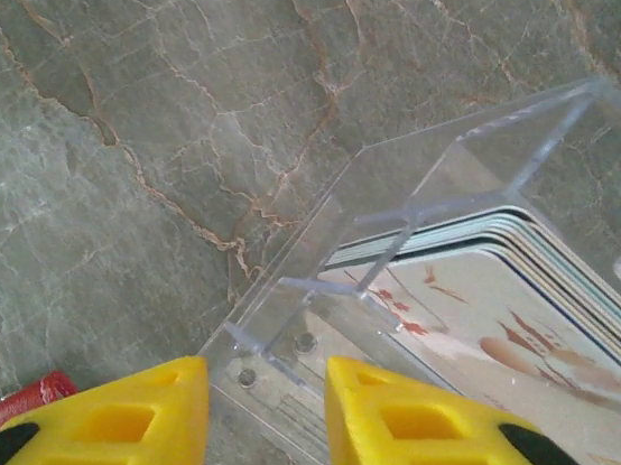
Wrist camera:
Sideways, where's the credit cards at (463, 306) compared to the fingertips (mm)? right by 33mm
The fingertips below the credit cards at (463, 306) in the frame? yes
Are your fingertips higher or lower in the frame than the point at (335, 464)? higher
